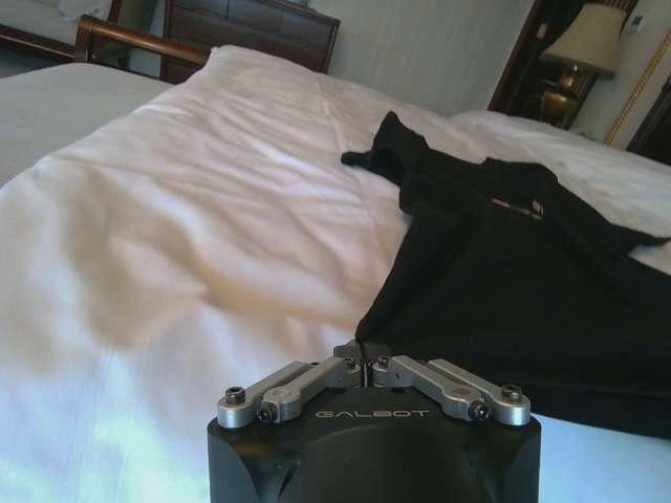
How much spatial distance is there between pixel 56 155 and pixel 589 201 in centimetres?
95.5

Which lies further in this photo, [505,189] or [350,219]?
[505,189]

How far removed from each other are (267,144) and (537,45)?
147.03 inches

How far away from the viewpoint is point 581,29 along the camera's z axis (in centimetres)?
230.4

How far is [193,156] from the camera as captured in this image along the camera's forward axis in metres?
0.431

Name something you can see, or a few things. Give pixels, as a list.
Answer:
- black fabric (524, 271)

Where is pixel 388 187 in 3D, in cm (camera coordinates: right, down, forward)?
(6.1, -8.5, 49.6)

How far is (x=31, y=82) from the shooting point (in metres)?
1.086

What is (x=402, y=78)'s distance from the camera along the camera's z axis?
3584mm

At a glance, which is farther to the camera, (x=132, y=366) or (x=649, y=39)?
(x=649, y=39)

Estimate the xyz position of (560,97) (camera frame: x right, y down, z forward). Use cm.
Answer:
(134.6, -96.6, 247.5)

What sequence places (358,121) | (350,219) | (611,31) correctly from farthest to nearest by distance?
(611,31)
(358,121)
(350,219)

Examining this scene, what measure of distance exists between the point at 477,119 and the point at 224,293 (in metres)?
1.779

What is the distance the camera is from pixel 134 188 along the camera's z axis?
0.342 m

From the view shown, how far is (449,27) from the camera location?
3.427 m

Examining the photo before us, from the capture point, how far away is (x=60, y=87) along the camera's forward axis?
3.617 feet

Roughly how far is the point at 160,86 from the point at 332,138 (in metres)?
1.093

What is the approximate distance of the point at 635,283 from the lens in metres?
0.481
